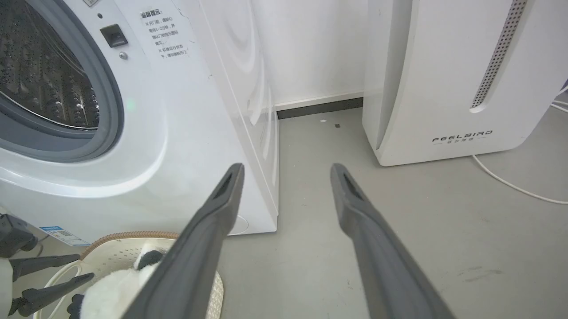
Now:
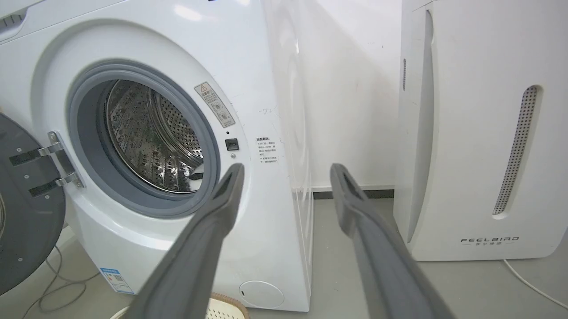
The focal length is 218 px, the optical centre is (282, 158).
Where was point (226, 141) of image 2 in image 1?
[103, 31]
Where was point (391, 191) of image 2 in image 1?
[360, 99]
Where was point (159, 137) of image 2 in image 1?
[50, 58]
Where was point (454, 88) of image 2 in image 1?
out of view
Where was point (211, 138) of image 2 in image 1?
[81, 32]
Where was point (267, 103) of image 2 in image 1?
out of view
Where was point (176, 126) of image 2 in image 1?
hidden
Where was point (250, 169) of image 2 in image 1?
[153, 72]
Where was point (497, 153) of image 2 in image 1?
[487, 27]
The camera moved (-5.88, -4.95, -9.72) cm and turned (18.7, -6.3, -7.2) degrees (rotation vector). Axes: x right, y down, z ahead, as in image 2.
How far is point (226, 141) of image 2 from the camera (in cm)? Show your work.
Match in image 1: (103, 31)
Lens distortion: too large to triangulate
Estimated depth ≈ 39.1 cm
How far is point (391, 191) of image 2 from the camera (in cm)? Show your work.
Match in image 1: (360, 99)
Lens distortion: small
With the camera's turn undone = (360, 99) rotated by (-18.7, 6.3, 7.2) degrees = (388, 182)
Shift in y = 182 − 191 = -9 px, too small to triangulate
Estimated depth ≈ 92.4 cm
